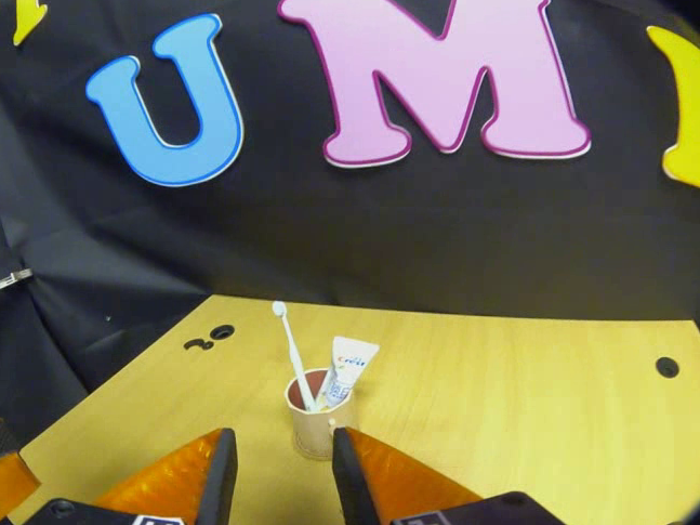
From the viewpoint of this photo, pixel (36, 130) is fifty-two centimetres away.
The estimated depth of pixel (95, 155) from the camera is fifty-five centimetres.
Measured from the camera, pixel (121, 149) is fifty-three centimetres away.
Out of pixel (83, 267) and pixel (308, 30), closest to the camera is pixel (308, 30).
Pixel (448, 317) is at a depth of sixty-one centimetres.
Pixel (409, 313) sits sixty-four centimetres from the camera.
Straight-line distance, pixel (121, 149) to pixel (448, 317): seventy-one centimetres.
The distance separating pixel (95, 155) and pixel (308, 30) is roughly fifty-one centimetres.
